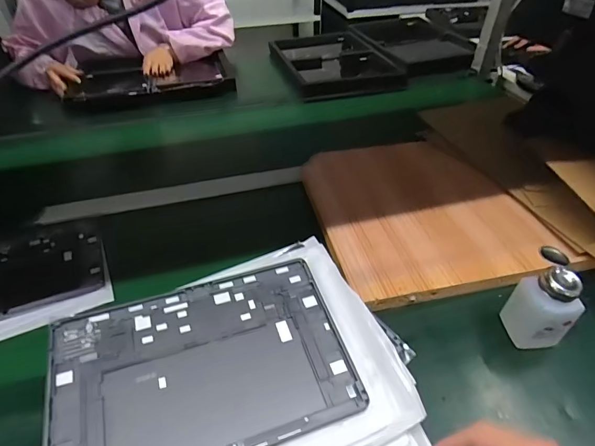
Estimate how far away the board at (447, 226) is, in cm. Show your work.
Endpoints: (304, 164), (594, 266)
Real size: about 50.6 cm
Size in the image = sqrt((594 - 304)^2 + (266 - 164)^2) = 307 px
Focal length: about 390 px
Distance = focal length * real size / size in the image = 390 * 50.6 / 307 = 64.3 cm
